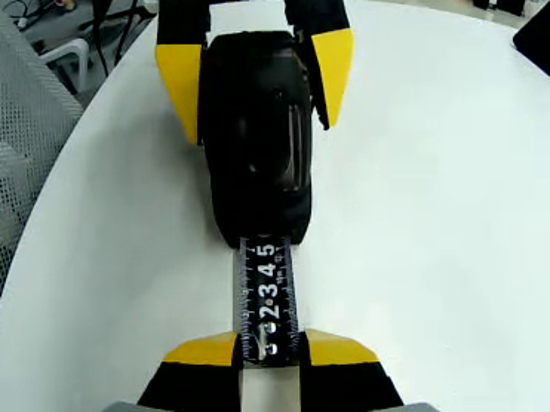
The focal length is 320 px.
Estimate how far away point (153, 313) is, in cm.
13.2
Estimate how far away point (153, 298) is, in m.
0.14
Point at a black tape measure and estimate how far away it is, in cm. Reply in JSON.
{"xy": [270, 317], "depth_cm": 12.4}
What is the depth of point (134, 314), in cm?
13.1
